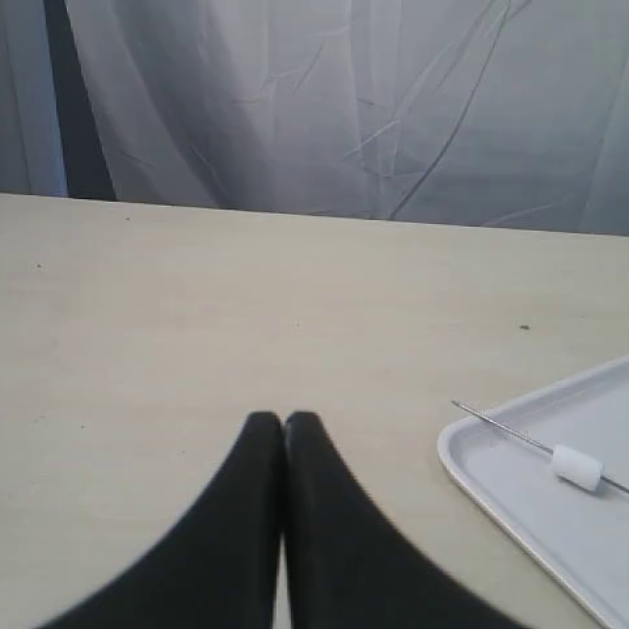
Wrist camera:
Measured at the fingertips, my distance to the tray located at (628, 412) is 38.7 centimetres.
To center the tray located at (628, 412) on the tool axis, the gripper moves 22.8 centimetres to the right and 15.6 centimetres down.
